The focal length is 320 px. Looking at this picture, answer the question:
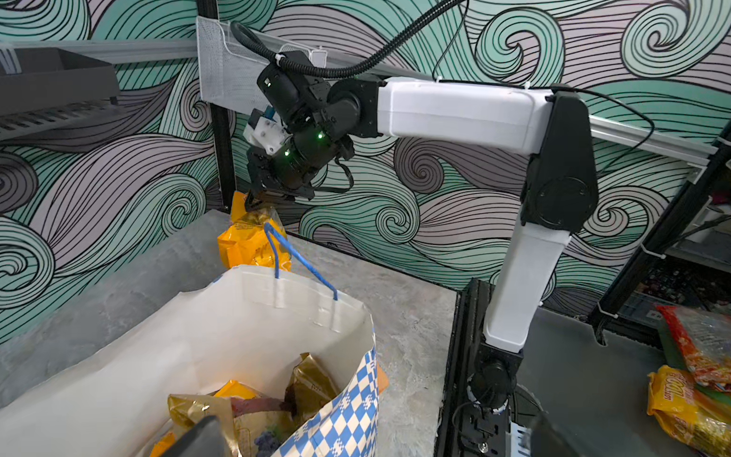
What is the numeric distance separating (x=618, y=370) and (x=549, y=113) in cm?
61.1

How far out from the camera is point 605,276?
27.08 inches

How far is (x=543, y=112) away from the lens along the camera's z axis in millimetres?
302

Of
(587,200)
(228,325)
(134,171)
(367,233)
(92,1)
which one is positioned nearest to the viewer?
(587,200)

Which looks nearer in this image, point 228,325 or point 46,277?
point 228,325

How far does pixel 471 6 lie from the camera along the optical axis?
1.879 feet

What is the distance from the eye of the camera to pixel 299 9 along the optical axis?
0.683 m

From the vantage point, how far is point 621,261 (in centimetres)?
66.2

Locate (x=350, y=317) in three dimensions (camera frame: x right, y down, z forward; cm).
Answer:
(-1.6, 9.0, 33.6)

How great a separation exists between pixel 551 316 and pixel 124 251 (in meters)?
0.986

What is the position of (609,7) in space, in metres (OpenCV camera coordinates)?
(0.386, -0.325, 0.506)

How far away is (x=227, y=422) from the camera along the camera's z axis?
0.978ft

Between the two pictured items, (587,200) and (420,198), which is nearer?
(587,200)

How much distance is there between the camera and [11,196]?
522mm

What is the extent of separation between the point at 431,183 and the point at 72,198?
70.7cm

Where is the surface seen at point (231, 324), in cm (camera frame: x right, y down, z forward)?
(-16.1, 11.0, 38.4)

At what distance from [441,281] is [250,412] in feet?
1.987

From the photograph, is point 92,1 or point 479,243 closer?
point 92,1

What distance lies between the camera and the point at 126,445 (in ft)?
1.097

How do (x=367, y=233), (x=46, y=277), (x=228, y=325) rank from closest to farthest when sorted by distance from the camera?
(x=228, y=325)
(x=46, y=277)
(x=367, y=233)

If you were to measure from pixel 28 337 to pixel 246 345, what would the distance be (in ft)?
1.429

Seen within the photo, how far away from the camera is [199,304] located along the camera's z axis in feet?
1.115

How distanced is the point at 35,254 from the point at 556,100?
812 millimetres
